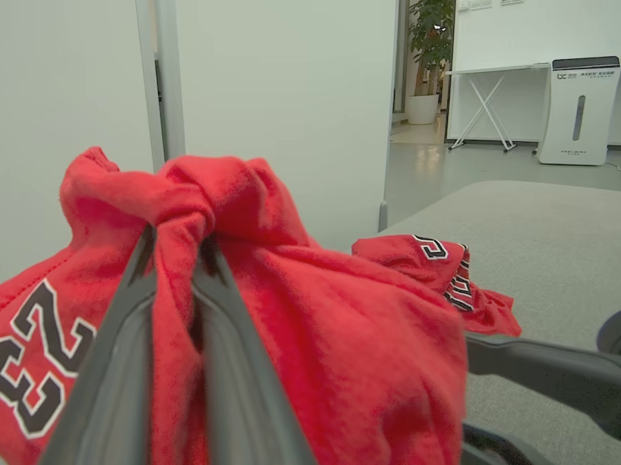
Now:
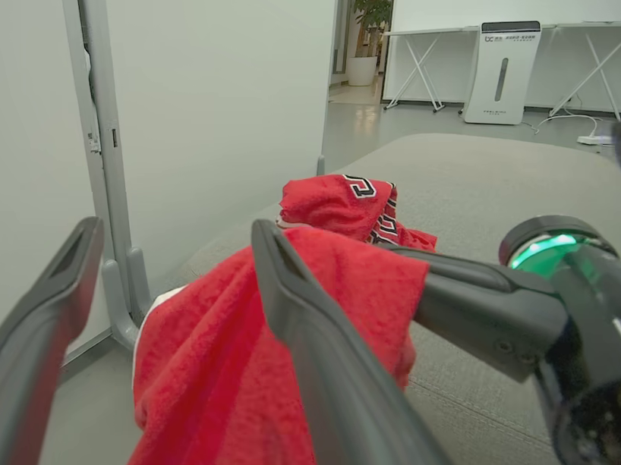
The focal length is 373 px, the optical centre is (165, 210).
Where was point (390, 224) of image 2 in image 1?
[463, 285]
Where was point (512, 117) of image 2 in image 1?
[595, 157]
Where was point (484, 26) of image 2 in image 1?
[556, 63]
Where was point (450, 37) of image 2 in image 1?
[518, 75]
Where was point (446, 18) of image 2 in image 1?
[512, 55]
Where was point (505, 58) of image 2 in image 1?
[582, 96]
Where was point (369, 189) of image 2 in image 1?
[440, 251]
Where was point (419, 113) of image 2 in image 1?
[488, 153]
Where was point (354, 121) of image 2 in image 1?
[416, 162]
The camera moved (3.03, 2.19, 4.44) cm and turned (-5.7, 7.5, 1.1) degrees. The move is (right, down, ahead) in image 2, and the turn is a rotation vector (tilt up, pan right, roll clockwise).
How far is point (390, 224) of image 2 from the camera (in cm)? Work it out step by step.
Same point in image 1: (463, 285)
Lens distortion: too large to triangulate
Depth by eye ≈ 44.3 cm
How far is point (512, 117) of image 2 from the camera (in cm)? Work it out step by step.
Same point in image 1: (595, 157)
Lens distortion: too large to triangulate
Depth by eye ≈ 267.2 cm
